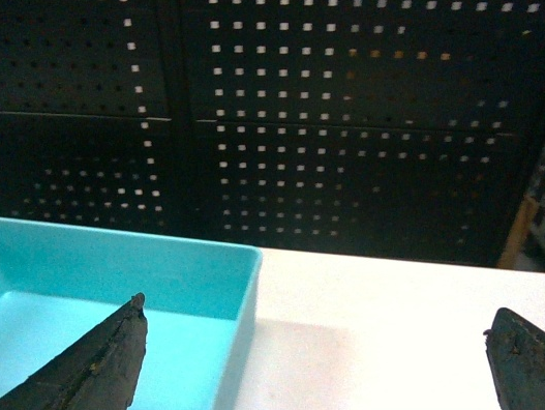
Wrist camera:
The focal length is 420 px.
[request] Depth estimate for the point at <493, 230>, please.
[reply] 0.796 m
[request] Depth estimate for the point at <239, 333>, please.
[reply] 0.329 m
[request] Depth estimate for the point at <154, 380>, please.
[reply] 0.383 m
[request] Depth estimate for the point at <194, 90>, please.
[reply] 0.732 m
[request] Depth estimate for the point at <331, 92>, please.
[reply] 0.706 m
